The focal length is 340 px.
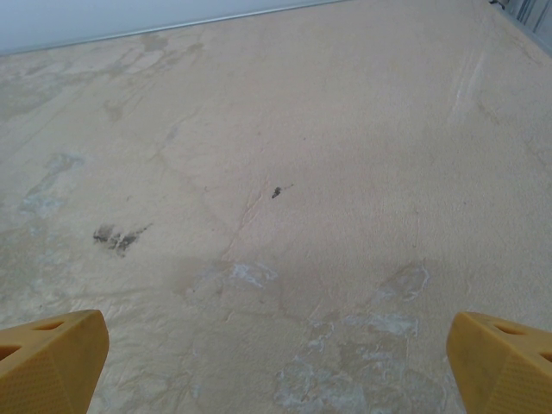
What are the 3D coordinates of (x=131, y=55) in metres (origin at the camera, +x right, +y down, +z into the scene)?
(-0.144, -0.150, 0.340)

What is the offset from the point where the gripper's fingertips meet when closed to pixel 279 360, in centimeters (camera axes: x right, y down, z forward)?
(0.2, 3.4, 5.4)

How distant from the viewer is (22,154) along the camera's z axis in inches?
10.27

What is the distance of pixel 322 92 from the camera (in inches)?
10.38

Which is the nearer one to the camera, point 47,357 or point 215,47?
point 47,357

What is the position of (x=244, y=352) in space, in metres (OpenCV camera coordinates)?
(-0.013, 0.066, 0.152)

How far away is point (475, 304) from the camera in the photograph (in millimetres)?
153

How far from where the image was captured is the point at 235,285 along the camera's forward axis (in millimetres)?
173

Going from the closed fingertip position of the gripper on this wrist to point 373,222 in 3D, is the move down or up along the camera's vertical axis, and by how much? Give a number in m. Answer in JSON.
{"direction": "up", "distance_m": 0.024}

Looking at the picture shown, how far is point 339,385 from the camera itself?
0.139m

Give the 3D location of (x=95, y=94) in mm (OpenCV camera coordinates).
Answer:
(-160, -99, 303)

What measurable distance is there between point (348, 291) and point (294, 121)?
0.438 ft

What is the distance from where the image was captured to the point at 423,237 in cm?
17.7

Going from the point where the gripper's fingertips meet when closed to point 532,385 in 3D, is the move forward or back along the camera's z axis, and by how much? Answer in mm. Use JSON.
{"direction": "back", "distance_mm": 29}

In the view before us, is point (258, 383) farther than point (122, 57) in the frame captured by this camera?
No

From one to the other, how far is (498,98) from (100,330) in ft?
0.893

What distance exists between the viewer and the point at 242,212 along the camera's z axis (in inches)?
7.91

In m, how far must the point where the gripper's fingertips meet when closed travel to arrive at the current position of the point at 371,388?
0.071

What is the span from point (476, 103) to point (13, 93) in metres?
0.401

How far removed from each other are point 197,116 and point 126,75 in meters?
0.108

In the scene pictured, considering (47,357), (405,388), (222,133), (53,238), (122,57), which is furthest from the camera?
(122,57)

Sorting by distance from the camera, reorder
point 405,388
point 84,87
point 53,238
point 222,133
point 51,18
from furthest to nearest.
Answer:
point 51,18
point 84,87
point 222,133
point 53,238
point 405,388

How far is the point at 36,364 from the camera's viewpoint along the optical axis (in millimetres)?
69

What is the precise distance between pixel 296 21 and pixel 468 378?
34.4cm

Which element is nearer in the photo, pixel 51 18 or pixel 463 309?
pixel 463 309

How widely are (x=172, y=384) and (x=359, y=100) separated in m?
0.217

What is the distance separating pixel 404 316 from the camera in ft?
0.503
